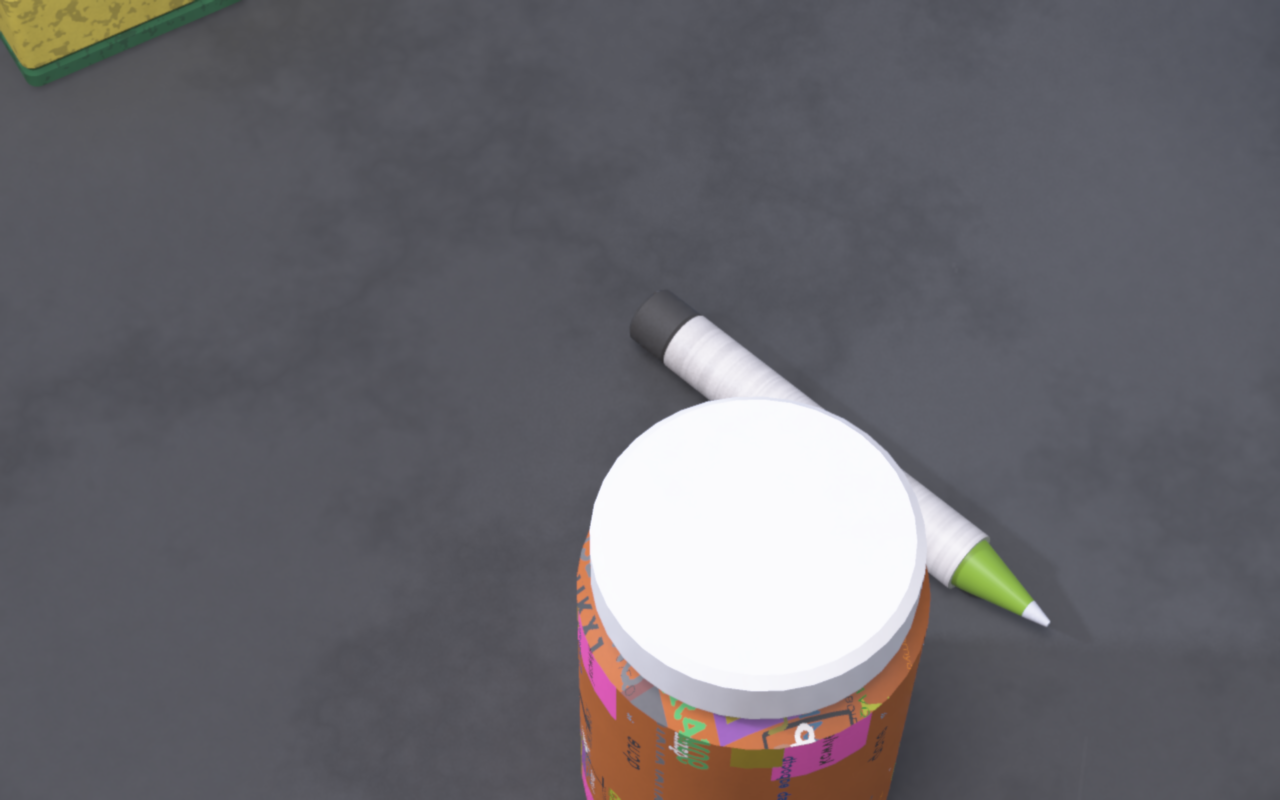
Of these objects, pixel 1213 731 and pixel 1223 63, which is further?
pixel 1223 63

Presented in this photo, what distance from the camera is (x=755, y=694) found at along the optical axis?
414 millimetres

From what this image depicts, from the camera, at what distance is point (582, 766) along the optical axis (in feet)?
1.636

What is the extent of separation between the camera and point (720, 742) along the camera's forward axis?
42.7cm

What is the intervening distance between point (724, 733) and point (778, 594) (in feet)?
0.088

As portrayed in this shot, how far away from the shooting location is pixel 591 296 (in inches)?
22.70

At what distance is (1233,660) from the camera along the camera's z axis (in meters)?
0.527

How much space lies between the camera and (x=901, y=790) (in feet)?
1.673

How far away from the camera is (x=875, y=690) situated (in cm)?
43.1

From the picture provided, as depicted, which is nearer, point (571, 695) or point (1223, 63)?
point (571, 695)

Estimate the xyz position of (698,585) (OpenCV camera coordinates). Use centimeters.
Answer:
(1.0, 3.2, 42.1)

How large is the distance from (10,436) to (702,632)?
0.208 m

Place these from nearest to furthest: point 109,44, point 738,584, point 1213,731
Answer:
point 738,584 < point 1213,731 < point 109,44

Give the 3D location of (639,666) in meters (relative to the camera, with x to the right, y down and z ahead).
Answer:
(0.000, 0.046, 0.424)

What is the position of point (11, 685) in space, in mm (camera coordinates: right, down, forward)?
(-134, 61, 521)

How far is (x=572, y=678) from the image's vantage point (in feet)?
1.716

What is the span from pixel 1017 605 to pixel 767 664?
0.125 m

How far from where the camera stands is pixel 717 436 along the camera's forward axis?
1.436 feet

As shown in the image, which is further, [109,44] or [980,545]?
[109,44]

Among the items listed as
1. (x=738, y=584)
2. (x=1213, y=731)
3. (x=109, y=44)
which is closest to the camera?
(x=738, y=584)

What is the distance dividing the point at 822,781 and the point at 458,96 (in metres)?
0.232

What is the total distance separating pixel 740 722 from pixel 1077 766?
4.59 inches

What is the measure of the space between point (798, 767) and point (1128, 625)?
0.124 metres
